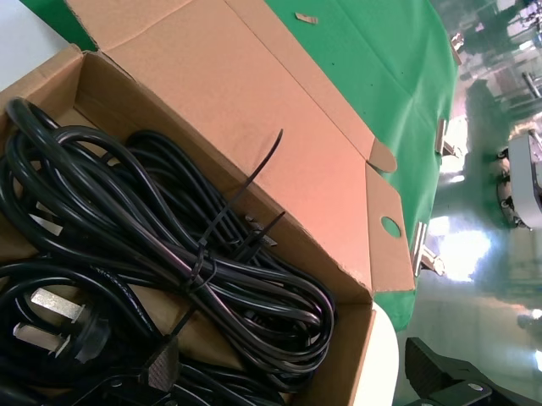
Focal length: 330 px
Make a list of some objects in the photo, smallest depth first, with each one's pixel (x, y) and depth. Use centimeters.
- black coiled cable: [140, 212]; 15.0 cm
- brown cardboard box: [221, 79]; 23.0 cm
- brown scrap piece: [311, 19]; 37.6 cm

